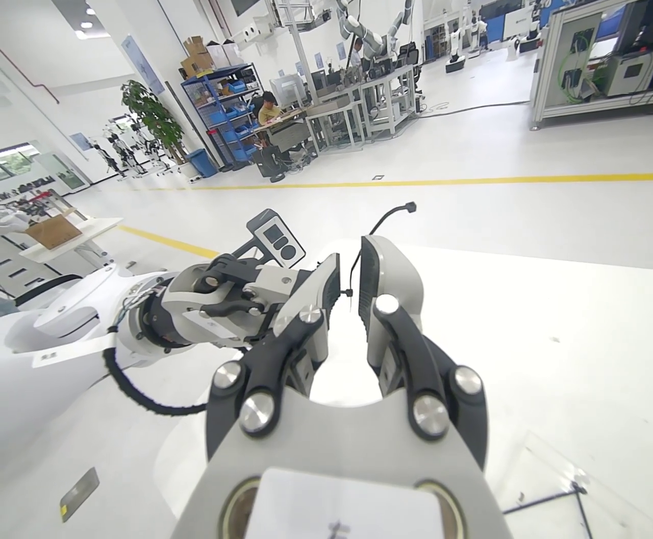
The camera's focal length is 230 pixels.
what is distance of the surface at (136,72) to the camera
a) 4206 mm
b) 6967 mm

a

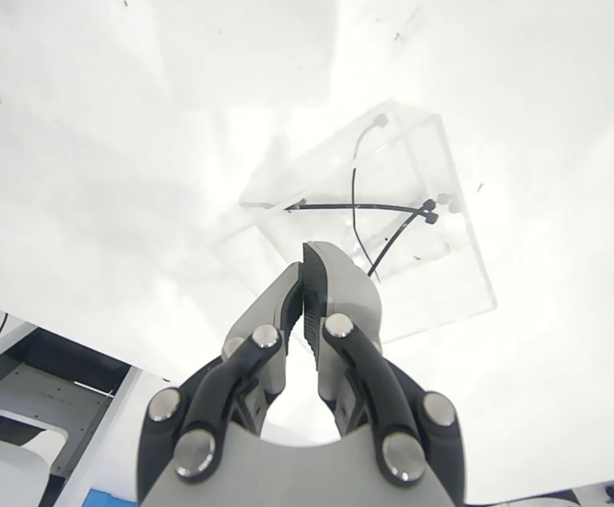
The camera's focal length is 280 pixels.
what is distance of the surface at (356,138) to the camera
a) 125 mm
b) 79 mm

a

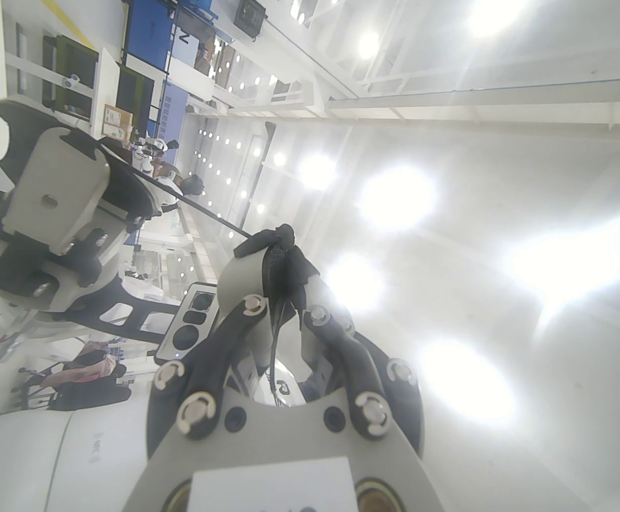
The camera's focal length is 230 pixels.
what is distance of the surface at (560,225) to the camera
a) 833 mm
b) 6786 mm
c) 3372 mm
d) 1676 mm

c

